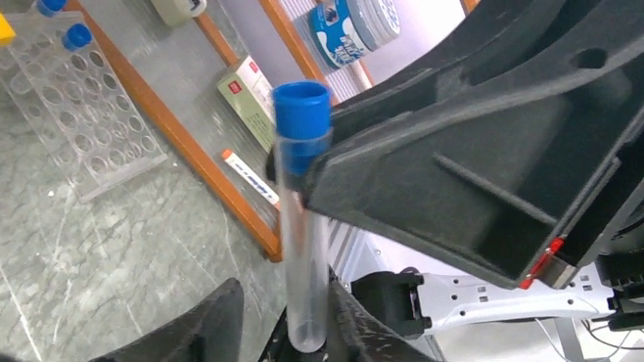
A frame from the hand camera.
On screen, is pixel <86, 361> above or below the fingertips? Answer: below
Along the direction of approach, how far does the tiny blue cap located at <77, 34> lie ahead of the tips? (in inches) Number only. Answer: 7.3
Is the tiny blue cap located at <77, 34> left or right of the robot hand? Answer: left
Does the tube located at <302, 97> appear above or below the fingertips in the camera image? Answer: above
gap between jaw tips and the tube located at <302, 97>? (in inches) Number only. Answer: 3.0
